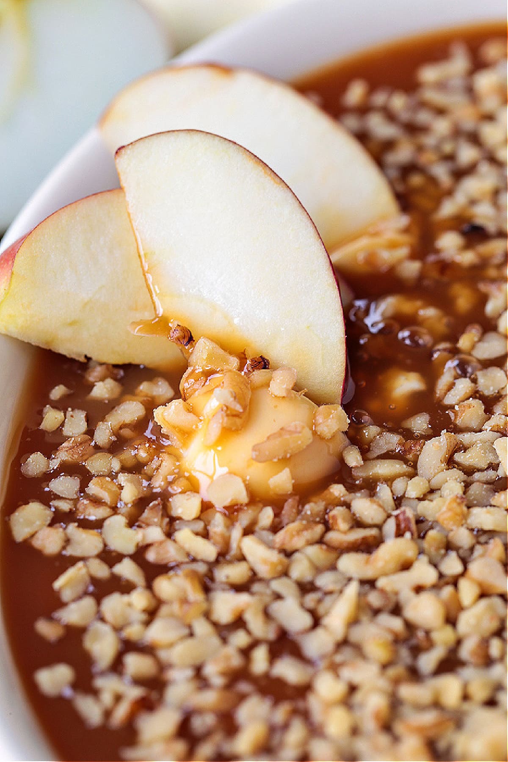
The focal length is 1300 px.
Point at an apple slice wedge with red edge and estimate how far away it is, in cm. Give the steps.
Position in the image: (266, 136)
Edge pixels: (138, 81), (396, 202)
Size in the image = √((396 - 138)² + (202 - 81)²) = 285 px
Real size ≈ 6.0 cm
Depth = focal length · real size / size in the image = 1300 · 6.0 / 285 = 27.4 cm
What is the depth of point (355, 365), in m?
0.251
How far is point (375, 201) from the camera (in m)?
0.276
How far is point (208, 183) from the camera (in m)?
0.245
